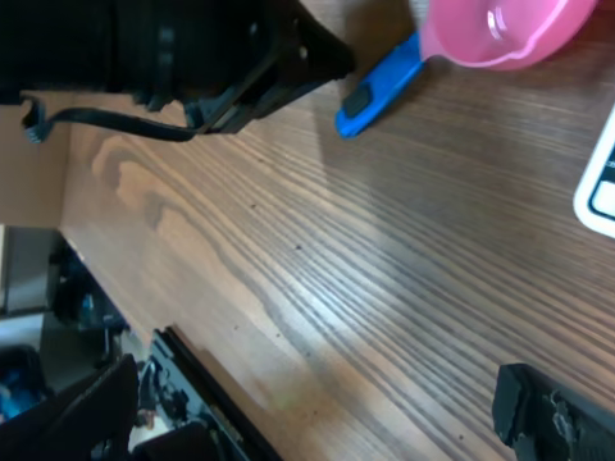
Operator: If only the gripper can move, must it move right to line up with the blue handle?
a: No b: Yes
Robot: b: Yes
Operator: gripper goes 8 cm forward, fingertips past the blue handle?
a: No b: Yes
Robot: a: No
